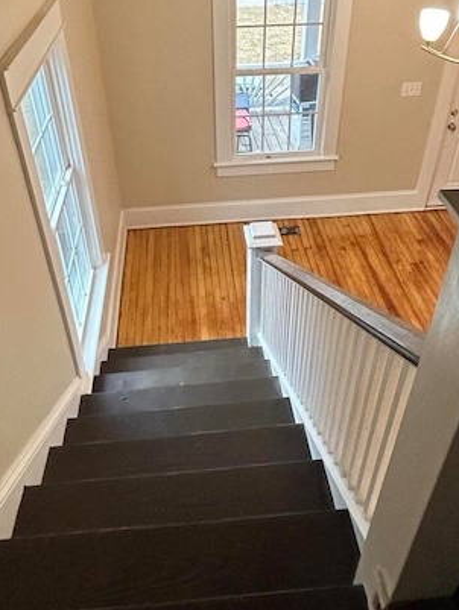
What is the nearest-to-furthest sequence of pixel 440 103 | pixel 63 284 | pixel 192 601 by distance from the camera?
1. pixel 192 601
2. pixel 63 284
3. pixel 440 103

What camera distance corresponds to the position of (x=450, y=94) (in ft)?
12.8

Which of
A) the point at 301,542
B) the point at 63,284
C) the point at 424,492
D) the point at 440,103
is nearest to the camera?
the point at 424,492

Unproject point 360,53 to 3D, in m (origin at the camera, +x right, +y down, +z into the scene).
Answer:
(0.97, -1.85, 3.60)

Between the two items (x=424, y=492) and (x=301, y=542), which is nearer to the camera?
(x=424, y=492)

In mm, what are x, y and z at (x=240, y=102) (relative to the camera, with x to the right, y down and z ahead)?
(92, -1616, 3956)

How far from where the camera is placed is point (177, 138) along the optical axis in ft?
13.2

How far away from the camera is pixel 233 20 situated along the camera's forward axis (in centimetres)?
336

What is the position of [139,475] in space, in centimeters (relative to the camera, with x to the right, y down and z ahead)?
(-33, 58, 215)

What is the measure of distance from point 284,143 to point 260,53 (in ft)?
2.69

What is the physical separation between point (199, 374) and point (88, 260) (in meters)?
1.02

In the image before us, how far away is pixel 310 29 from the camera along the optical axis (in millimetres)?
3538

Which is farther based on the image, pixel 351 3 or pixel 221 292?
pixel 221 292

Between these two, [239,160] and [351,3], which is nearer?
[351,3]

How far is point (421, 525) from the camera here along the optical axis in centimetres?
108

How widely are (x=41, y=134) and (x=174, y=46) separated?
1.53 m

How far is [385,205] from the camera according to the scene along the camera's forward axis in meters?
4.58

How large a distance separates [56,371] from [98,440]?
0.35 meters

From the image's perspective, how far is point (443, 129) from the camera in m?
4.11

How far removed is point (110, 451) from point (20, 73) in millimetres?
1537

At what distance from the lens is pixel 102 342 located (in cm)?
342

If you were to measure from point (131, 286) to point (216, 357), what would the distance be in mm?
1203

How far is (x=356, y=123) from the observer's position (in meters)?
4.04
